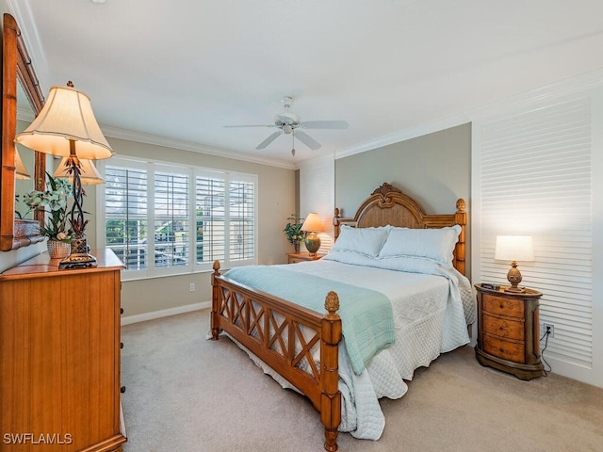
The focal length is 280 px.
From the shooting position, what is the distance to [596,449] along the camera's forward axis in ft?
5.46

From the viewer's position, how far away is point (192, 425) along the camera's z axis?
6.13 feet

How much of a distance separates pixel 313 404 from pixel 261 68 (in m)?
2.55

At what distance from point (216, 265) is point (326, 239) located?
7.72 ft

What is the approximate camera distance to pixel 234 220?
4848 millimetres

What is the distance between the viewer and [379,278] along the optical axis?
269cm

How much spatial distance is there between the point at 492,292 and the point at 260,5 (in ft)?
9.60

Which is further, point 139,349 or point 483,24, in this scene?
point 139,349

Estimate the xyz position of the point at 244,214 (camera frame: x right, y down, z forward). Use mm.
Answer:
(-1016, -210, 4984)

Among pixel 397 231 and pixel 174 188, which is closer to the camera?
pixel 397 231

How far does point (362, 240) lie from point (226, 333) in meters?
2.03

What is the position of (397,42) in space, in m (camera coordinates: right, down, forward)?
(0.68, -1.30, 1.98)

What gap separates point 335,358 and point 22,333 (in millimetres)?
1573

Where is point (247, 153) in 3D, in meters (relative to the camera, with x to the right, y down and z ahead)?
(-0.94, -1.26, 4.84)

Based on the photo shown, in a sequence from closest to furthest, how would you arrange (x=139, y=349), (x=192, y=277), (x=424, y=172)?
(x=139, y=349) < (x=424, y=172) < (x=192, y=277)

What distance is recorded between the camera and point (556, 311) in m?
2.58

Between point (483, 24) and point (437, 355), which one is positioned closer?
point (483, 24)

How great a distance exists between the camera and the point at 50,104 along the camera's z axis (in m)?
1.31

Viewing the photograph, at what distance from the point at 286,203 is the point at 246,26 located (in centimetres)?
386

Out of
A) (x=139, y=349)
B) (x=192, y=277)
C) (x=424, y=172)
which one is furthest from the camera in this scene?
(x=192, y=277)

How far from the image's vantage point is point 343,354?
71.3 inches

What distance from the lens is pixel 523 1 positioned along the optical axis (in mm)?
1617

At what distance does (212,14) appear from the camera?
5.66 ft
